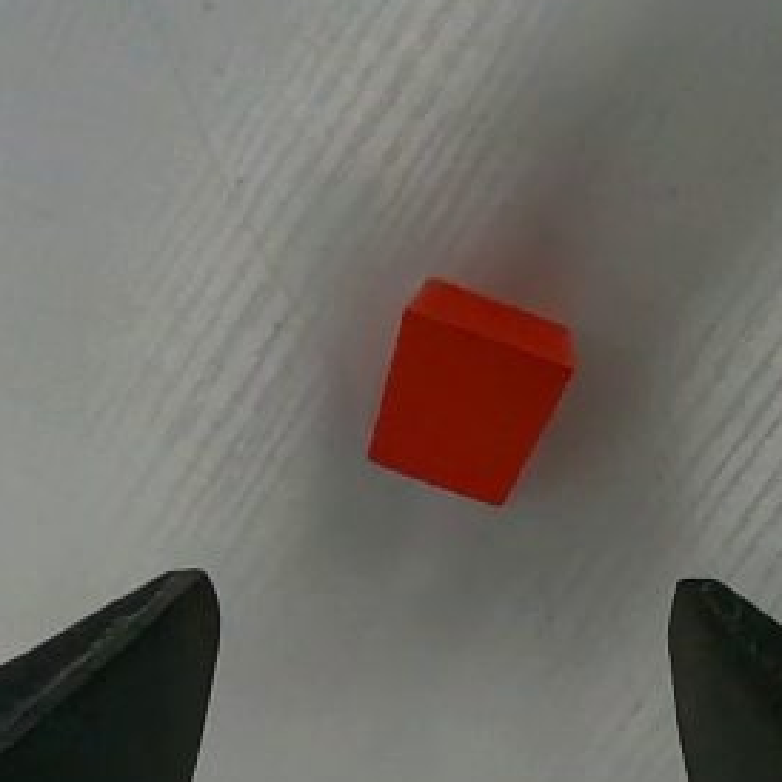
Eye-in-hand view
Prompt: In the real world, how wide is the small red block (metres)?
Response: 0.025

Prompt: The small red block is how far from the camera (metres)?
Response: 0.165

